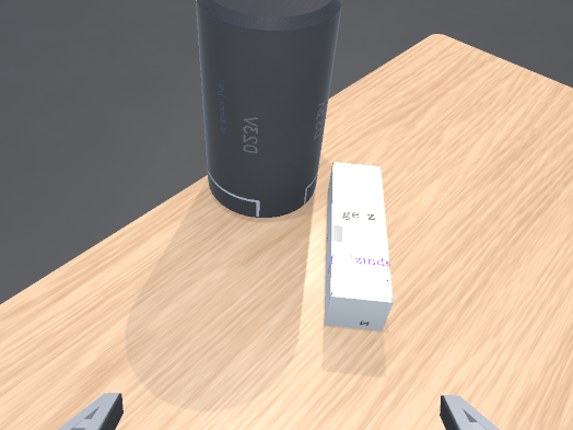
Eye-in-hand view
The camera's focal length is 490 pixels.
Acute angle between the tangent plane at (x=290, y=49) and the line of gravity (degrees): 0
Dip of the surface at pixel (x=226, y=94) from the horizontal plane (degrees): 90
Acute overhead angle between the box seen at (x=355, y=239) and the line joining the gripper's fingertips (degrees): 86
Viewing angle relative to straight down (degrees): 42
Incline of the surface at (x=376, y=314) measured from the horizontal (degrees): 90
